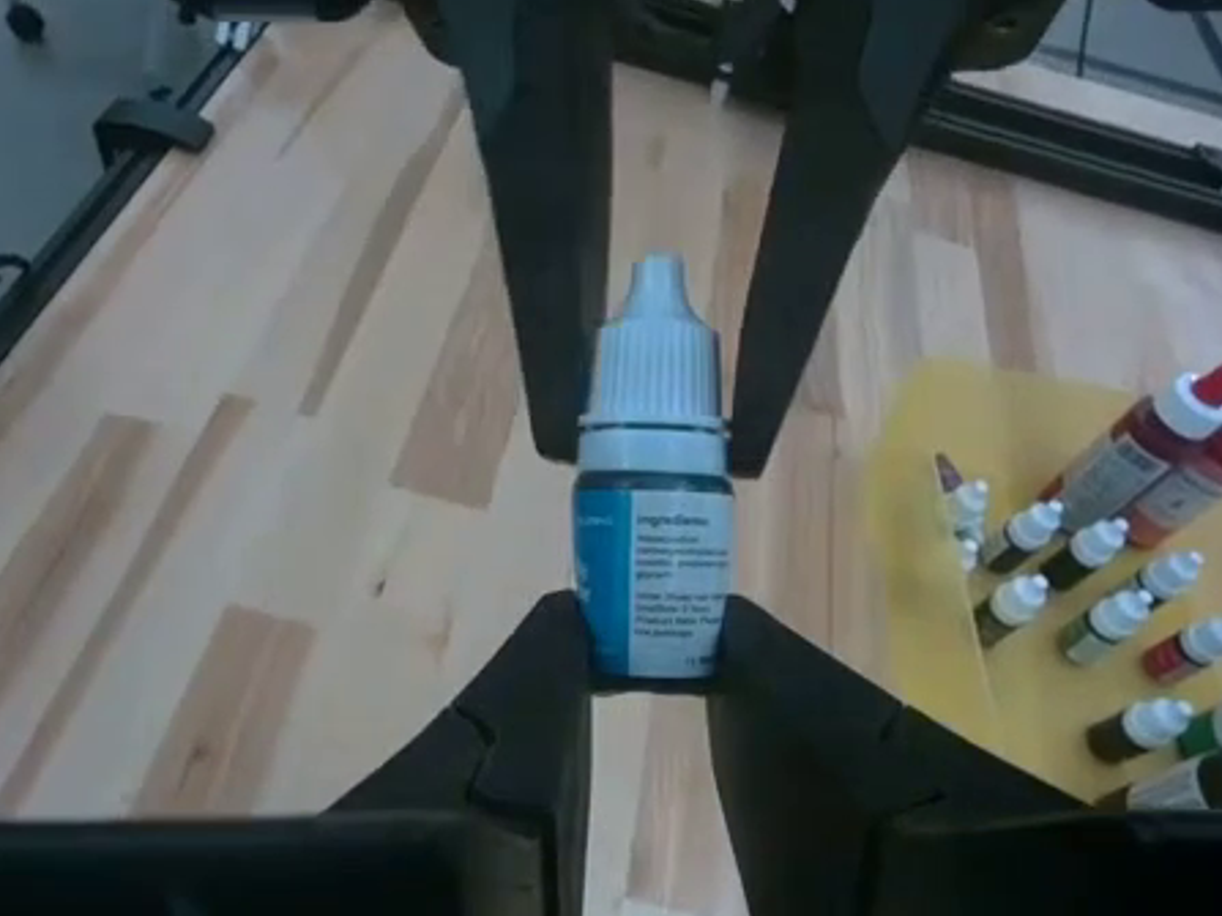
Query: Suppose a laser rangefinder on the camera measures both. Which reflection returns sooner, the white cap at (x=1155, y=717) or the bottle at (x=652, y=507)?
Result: The bottle.
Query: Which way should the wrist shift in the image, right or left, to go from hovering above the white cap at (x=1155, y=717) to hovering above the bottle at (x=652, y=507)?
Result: Left.
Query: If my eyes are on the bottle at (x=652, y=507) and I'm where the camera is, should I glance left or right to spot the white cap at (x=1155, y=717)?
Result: Right.
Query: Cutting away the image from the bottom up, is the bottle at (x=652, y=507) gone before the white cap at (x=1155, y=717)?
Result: No.
